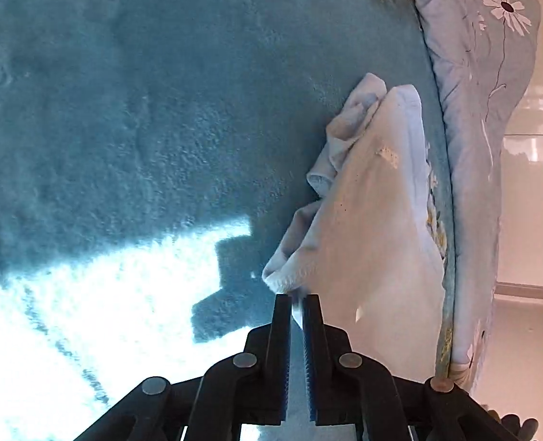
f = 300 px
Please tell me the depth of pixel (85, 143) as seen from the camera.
About 88 millimeters

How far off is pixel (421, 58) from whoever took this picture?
About 362 millimeters

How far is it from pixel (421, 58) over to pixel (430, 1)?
About 127 millimeters

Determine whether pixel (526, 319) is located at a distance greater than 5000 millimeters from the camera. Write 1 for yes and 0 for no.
0

